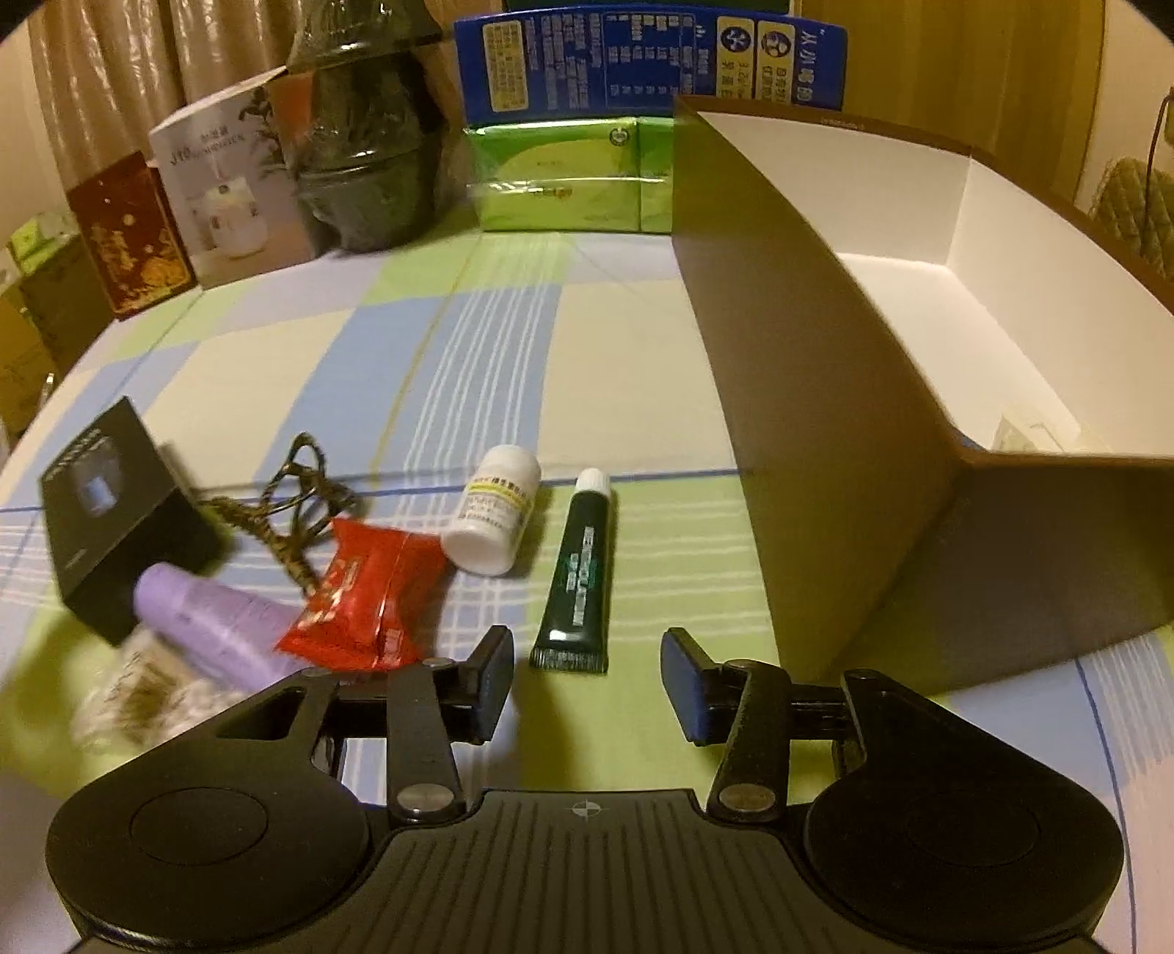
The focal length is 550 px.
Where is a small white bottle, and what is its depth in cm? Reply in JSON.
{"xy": [483, 538], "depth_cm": 18.6}
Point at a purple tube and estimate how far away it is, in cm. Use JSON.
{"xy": [226, 630], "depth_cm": 16.3}
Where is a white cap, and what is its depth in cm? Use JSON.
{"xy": [593, 478], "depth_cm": 21.1}
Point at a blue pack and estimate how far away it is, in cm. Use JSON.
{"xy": [569, 61], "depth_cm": 29.0}
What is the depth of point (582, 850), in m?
0.048
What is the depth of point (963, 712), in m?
0.144
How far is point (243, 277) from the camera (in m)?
0.403
